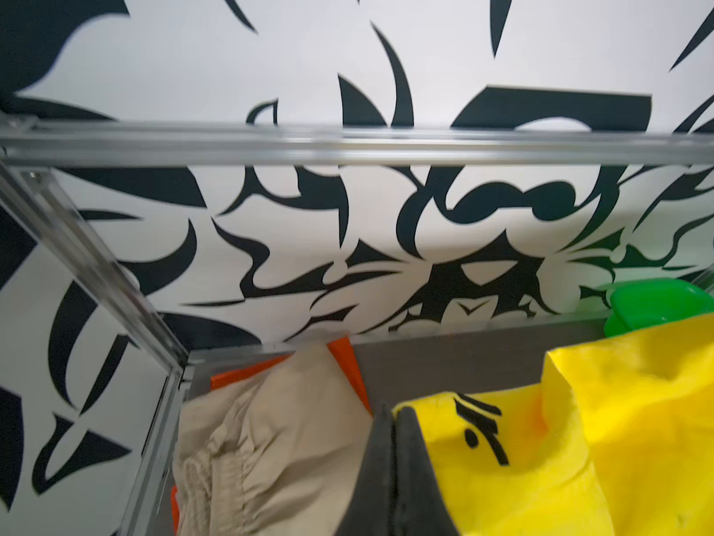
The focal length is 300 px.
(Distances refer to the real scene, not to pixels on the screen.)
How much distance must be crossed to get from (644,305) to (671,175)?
35.0 cm

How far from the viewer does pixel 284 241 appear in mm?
461

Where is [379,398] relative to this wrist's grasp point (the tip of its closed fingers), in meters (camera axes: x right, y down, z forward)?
(0.034, 0.175, 0.461)

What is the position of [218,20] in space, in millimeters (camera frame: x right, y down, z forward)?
(-118, -201, 268)

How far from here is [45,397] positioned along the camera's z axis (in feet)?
1.289

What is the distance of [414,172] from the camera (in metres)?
0.395

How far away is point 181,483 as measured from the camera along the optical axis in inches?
16.85

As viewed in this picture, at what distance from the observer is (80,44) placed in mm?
279

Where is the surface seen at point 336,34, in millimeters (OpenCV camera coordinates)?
(-18, -204, 277)

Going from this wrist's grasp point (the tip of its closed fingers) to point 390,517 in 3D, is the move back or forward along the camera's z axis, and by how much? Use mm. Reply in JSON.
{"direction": "back", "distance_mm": 37}

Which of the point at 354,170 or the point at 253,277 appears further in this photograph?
the point at 253,277

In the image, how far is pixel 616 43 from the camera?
11.32 inches

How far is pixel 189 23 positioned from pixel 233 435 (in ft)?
1.506

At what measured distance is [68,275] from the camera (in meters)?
0.425

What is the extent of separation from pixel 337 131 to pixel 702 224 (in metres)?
0.730

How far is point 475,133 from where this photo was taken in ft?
1.124

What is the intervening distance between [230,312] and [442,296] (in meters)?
0.401

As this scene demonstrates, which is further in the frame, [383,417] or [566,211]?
[566,211]

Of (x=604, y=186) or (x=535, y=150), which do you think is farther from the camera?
(x=604, y=186)

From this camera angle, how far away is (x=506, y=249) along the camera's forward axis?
523 mm

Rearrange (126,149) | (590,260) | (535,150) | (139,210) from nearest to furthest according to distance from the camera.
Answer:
1. (126,149)
2. (535,150)
3. (139,210)
4. (590,260)

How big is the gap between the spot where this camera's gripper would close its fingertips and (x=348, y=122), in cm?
31.6

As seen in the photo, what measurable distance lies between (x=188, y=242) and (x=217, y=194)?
0.095 metres

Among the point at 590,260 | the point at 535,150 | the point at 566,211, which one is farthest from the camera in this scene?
the point at 590,260

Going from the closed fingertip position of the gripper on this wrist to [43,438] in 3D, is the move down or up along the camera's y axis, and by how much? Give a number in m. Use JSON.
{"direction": "down", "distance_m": 0.131}

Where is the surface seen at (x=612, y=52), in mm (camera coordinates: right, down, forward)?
(283, -225, 293)

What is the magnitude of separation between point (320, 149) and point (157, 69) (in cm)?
15.7
